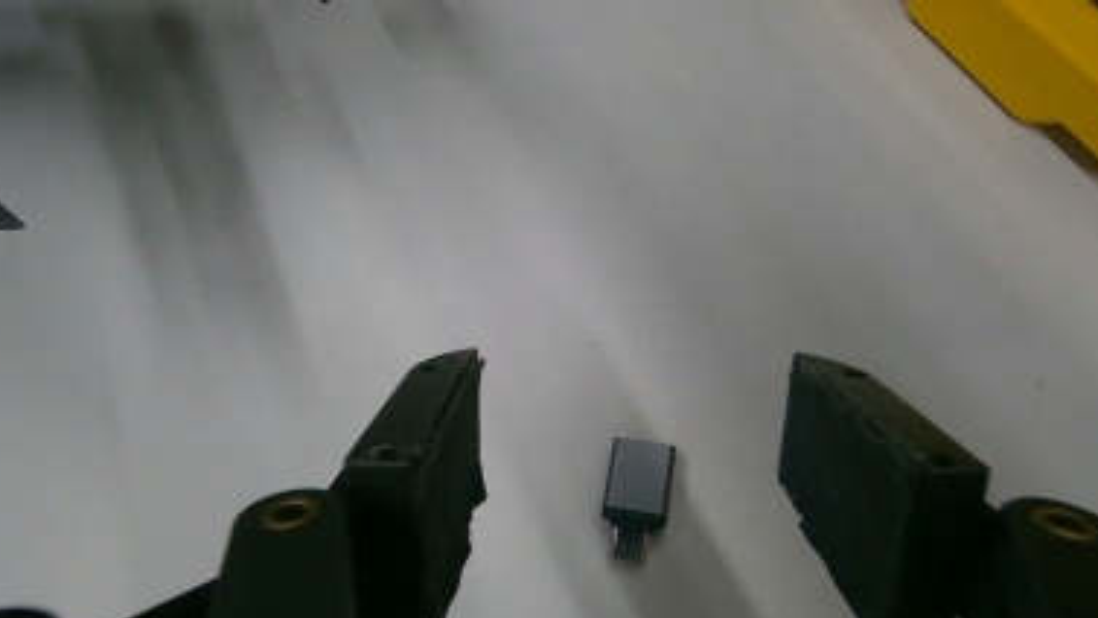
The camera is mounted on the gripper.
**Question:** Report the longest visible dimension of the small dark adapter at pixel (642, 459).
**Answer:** 2.6cm

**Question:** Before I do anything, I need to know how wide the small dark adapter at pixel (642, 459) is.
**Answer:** 1.3cm

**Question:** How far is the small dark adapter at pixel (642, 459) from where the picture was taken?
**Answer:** 14.3cm

